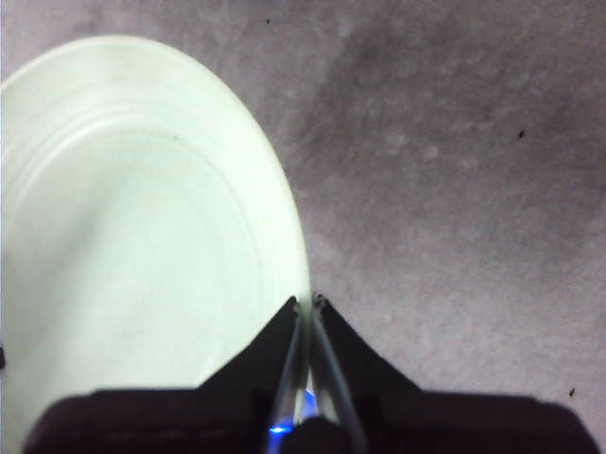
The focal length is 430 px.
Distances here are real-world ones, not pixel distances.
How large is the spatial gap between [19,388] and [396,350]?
0.237 metres

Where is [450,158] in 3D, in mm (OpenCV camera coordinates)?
(95, -46, 291)

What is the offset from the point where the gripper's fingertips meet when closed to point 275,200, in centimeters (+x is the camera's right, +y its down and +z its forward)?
(-1.3, -3.5, 2.1)

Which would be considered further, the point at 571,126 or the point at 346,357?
the point at 571,126

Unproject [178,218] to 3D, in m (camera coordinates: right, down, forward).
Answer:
(-0.056, -0.003, 0.181)

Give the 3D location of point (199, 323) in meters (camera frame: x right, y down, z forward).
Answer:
(-0.046, 0.041, 0.178)

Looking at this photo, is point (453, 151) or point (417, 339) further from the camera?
point (417, 339)

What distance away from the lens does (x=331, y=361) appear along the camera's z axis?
91 millimetres

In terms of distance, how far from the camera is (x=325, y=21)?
0.325 meters

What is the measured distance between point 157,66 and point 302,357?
0.120m

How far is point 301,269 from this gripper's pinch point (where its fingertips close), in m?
0.012

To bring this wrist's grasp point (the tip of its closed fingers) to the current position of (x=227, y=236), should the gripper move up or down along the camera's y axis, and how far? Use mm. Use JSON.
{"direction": "up", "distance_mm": 21}

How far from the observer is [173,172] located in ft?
0.589

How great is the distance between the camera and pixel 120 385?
0.620 feet

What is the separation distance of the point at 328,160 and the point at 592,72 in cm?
17.8

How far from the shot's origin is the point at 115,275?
0.193 metres

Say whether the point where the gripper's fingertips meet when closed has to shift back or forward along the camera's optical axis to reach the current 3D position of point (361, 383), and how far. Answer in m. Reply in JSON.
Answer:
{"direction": "back", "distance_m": 0.051}

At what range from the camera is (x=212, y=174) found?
0.172 metres

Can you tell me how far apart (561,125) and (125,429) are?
28.3 cm

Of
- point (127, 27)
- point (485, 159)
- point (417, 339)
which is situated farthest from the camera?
point (127, 27)

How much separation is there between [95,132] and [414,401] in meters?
0.182

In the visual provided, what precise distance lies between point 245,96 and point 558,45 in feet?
0.759

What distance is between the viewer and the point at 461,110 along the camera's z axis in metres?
0.285

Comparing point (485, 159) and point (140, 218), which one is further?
point (485, 159)

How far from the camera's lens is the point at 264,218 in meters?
0.160

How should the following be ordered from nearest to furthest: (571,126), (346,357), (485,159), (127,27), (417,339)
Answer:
1. (346,357)
2. (571,126)
3. (485,159)
4. (417,339)
5. (127,27)

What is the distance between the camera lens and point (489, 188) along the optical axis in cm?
28.2
